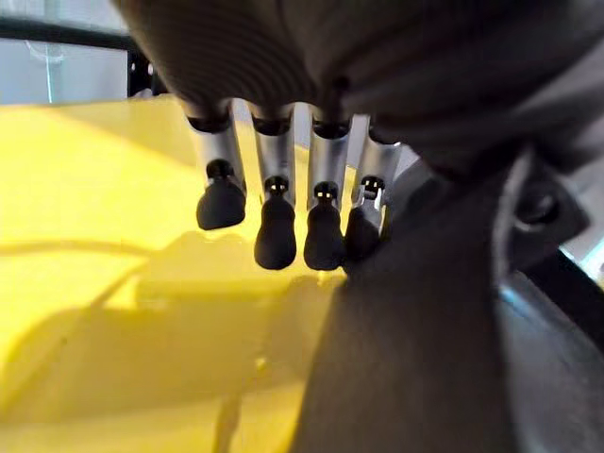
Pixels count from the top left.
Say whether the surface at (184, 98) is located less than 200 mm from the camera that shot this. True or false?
True.
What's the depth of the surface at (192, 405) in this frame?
Around 77 mm.
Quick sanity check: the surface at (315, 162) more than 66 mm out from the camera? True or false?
True.
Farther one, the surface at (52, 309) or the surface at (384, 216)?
The surface at (384, 216).
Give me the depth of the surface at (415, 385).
Around 47 mm.
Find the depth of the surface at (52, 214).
Around 108 mm.
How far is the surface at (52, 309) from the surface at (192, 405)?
Around 50 mm.
